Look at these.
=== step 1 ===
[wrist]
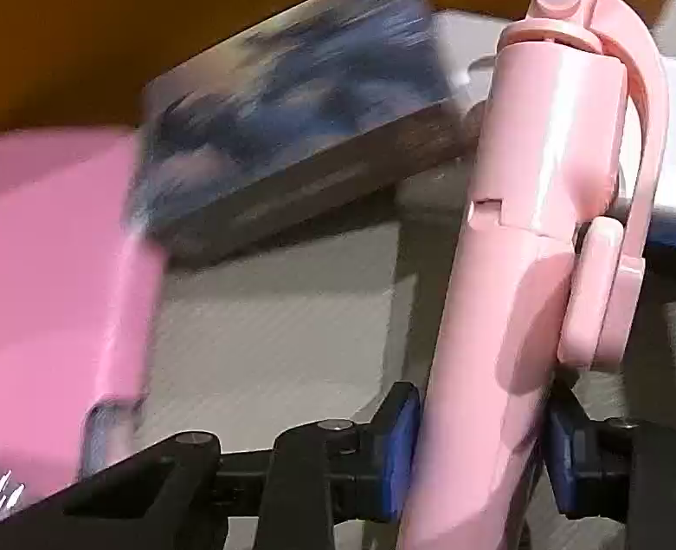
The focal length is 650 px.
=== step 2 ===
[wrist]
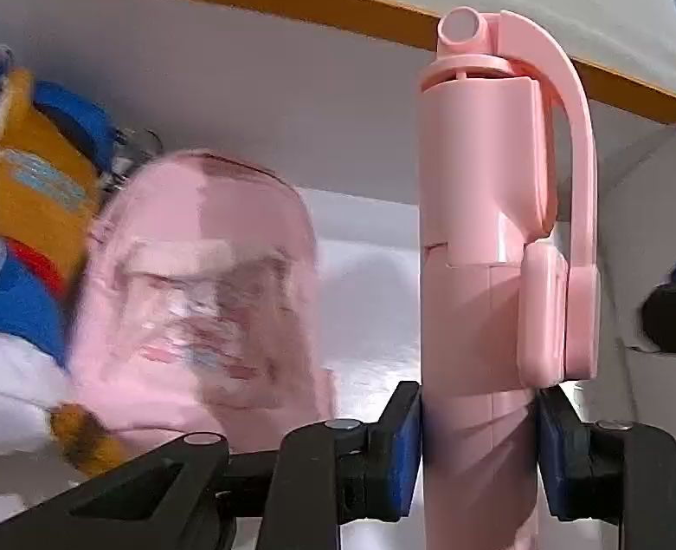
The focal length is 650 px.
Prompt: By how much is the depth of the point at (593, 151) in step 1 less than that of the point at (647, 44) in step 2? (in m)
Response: 0.355 m

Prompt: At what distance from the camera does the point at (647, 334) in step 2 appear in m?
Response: roughly 0.153 m

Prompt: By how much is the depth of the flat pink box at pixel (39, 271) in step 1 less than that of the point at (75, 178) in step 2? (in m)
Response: 0.034 m

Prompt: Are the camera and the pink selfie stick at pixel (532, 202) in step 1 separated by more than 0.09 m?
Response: yes

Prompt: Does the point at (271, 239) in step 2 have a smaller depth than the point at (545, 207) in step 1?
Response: no

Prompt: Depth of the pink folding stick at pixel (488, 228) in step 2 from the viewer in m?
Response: roughly 0.133 m

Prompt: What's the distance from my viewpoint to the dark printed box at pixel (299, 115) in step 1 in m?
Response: roughly 0.162 m

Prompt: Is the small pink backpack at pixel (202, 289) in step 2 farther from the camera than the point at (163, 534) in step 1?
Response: yes

